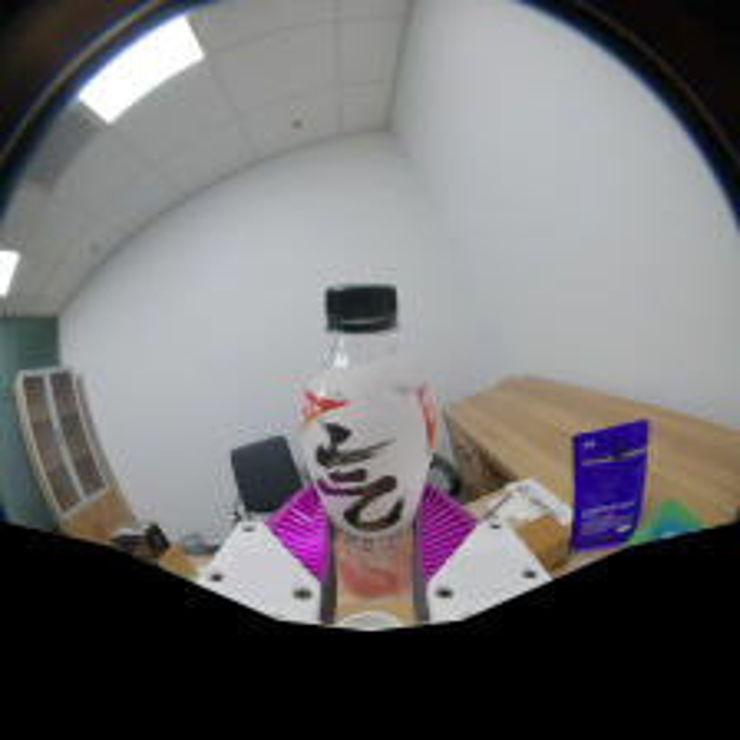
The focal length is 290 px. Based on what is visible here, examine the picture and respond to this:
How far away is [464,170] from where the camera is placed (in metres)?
1.059

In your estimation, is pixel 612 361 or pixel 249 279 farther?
pixel 249 279

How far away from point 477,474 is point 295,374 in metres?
1.109

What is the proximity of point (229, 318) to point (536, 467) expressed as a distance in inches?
66.61

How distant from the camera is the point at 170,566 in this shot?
408mm

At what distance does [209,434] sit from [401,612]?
5.589ft

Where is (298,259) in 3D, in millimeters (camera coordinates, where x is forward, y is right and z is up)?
(1579, -420, 644)

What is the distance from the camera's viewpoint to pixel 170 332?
1.574 m

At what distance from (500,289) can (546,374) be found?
46.2cm

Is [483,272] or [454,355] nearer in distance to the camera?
[483,272]

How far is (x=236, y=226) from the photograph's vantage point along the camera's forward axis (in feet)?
5.067

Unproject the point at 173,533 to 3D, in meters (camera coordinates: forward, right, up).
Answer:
(1.642, -1.630, -1.360)

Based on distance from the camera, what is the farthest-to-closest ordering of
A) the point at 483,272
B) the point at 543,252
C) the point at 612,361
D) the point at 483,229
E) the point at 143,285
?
the point at 143,285 → the point at 483,272 → the point at 483,229 → the point at 543,252 → the point at 612,361

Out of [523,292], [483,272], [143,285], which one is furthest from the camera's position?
[143,285]

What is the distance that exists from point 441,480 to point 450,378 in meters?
0.608

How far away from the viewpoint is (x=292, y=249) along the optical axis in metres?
1.573

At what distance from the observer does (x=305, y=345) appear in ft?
5.284

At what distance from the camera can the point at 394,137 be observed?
5.067 feet

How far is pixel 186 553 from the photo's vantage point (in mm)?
1332

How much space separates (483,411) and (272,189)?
1777 millimetres

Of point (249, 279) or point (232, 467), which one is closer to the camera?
point (232, 467)

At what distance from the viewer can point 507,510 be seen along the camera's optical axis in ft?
1.506

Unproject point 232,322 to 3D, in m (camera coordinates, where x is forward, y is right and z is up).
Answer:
(1.588, -0.829, 0.283)
